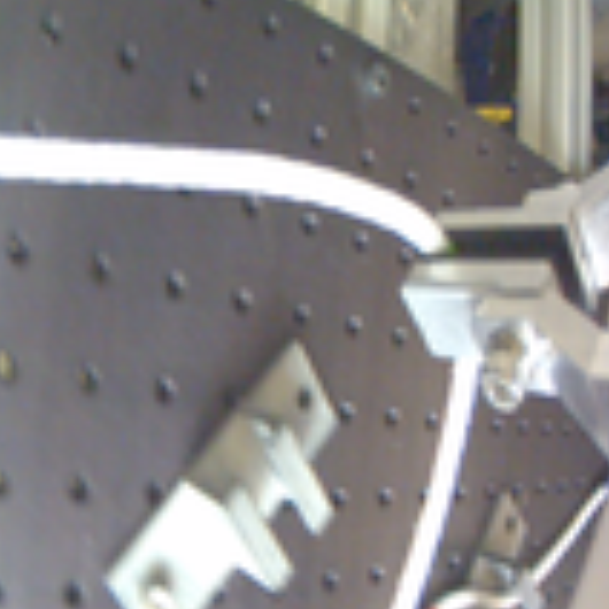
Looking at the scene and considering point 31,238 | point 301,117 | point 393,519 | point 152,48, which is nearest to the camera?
point 31,238

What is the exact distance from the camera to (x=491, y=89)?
0.460 meters

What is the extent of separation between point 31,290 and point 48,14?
0.062 metres

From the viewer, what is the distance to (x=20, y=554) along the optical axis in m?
0.161

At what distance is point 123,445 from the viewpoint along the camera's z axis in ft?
0.594

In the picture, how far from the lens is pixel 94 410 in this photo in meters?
0.176

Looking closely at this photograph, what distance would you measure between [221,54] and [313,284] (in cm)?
7.0

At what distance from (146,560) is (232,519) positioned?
1.32 inches

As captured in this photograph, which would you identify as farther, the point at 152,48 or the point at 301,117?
the point at 301,117

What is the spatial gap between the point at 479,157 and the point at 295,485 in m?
0.162

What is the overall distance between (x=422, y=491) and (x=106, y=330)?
14.9 cm

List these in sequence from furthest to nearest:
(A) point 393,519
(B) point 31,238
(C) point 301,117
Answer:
(A) point 393,519, (C) point 301,117, (B) point 31,238

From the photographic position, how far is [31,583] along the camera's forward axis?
6.42 inches

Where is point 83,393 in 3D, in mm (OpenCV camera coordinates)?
(-66, 20, 174)

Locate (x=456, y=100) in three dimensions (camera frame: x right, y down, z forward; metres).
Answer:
(0.071, -0.071, 0.274)

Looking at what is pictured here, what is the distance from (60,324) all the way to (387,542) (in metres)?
0.150

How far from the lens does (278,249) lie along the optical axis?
0.215 m

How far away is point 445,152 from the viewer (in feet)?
0.880

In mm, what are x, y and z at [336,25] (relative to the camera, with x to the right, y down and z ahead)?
(12, -82, 231)

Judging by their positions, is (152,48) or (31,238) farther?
(152,48)

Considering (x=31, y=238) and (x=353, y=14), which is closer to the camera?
(x=31, y=238)

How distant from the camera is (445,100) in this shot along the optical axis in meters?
0.269

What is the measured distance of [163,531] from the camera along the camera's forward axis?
186 millimetres
